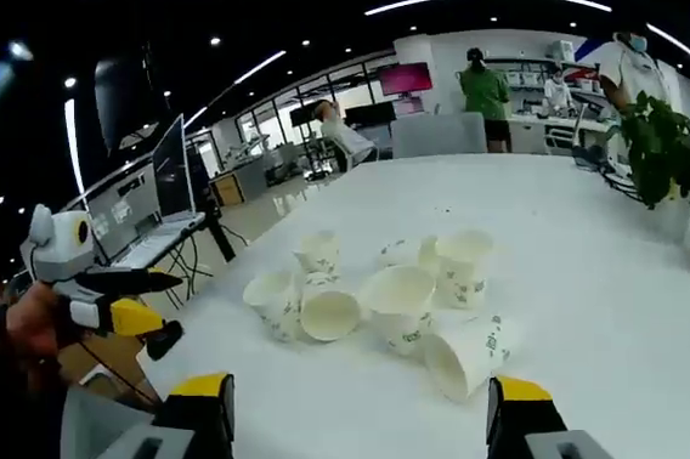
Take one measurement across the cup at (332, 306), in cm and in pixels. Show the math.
Actual size ≈ 7.2 cm
Edges: (301, 306), (358, 306)
Size in pixels = 358 - 301 = 57 px
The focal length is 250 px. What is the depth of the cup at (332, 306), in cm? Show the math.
Depth = focal length * actual size / size in pixels = 250 * 7.2 / 57 = 31.6 cm
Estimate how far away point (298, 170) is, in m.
5.148
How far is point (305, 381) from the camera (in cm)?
27.0
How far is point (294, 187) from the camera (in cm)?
437.3
